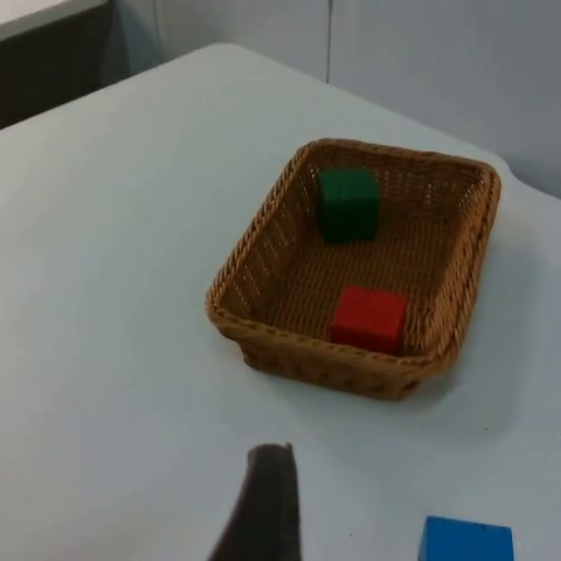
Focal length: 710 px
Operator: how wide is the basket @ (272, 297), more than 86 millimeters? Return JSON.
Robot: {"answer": true}
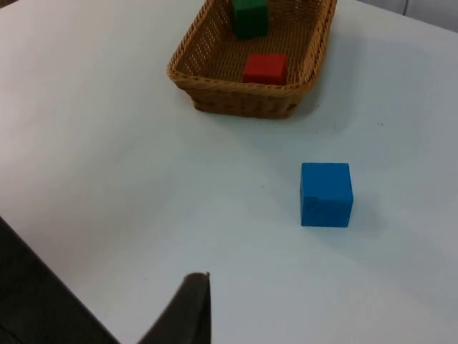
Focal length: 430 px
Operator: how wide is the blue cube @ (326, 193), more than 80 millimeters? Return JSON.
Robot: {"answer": false}
